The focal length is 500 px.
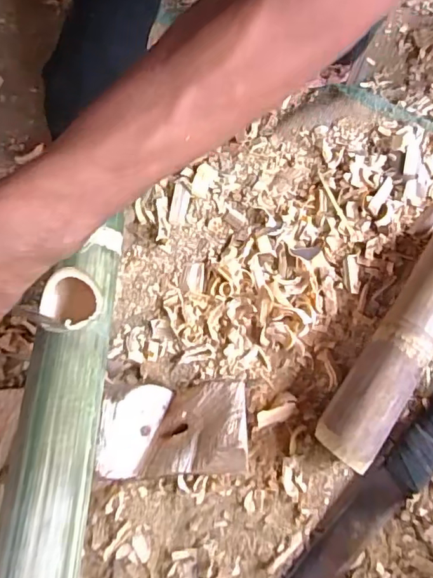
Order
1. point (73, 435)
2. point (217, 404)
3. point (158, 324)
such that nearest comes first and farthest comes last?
point (73, 435)
point (217, 404)
point (158, 324)

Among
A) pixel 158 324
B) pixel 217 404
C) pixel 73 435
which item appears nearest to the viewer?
pixel 73 435

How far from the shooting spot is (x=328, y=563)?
0.447m

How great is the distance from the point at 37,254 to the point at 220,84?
0.134m

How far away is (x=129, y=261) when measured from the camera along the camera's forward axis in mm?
507

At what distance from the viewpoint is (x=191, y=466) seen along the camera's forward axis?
1.429ft

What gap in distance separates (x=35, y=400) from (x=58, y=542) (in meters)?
0.095

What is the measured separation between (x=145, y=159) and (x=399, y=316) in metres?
0.278

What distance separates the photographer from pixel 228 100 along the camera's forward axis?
0.818ft

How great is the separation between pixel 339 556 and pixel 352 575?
1.8cm

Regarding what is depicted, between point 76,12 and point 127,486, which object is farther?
point 127,486

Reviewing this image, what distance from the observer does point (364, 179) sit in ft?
1.575

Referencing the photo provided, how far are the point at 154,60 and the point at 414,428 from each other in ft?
1.230

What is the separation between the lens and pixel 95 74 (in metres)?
0.429

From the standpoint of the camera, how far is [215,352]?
1.590 feet

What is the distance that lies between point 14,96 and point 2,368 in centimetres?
28.4

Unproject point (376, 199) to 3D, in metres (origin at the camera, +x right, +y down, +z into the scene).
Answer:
(0.158, -0.088, 0.473)

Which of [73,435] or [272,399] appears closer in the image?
[73,435]

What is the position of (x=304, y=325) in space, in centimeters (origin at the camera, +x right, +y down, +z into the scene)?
(8.3, 3.2, 46.8)

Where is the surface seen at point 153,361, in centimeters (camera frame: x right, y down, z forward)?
(-5.6, 6.4, 48.9)

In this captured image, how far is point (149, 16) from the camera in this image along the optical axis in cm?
45.7

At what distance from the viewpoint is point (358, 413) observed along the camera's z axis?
417 mm
